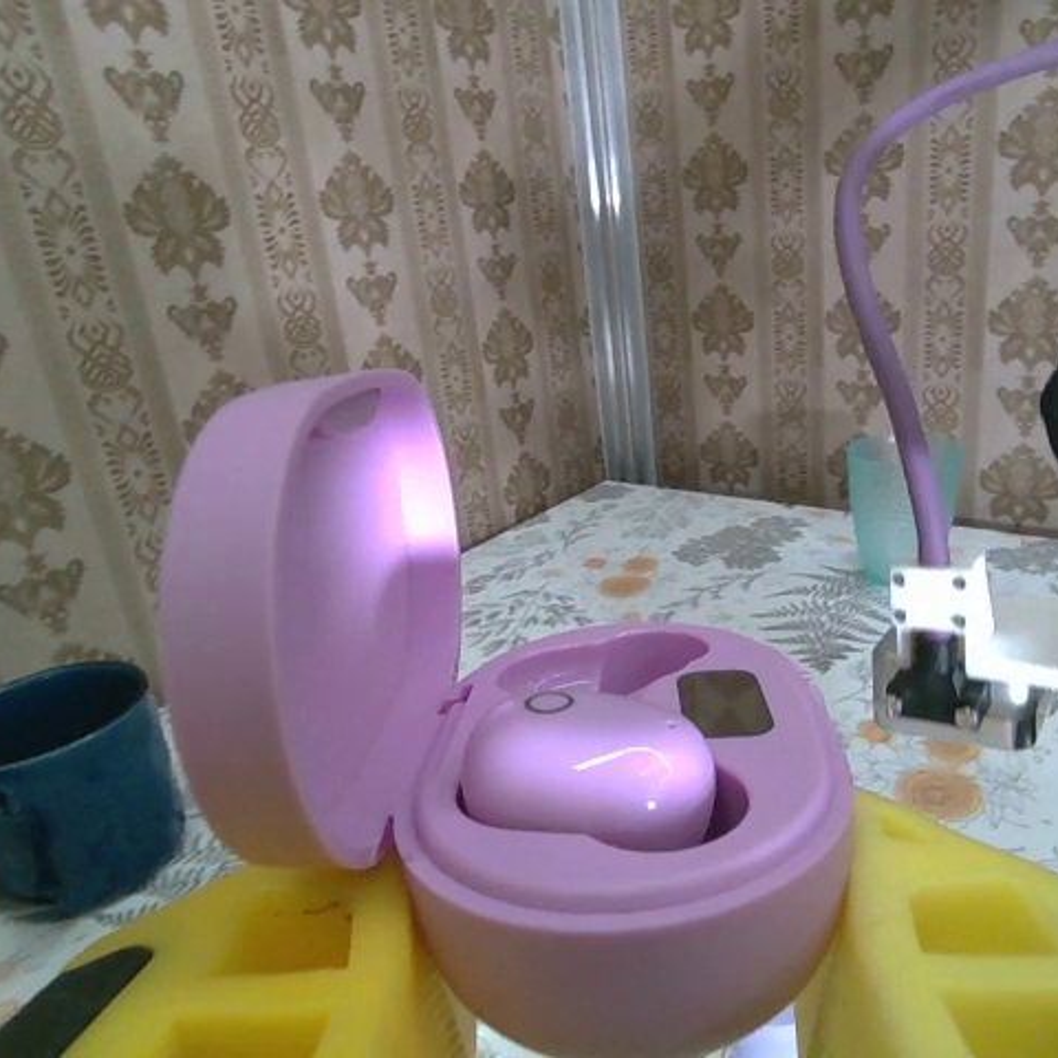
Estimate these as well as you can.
- How long do you think the pink earbud is (cm)?
= 2.1
- If you stretched a string from the lilac-pink charging case seen at [327, 715] straight to the pink earbud seen at [616, 770], how long would it be (cm)?
= 2.8
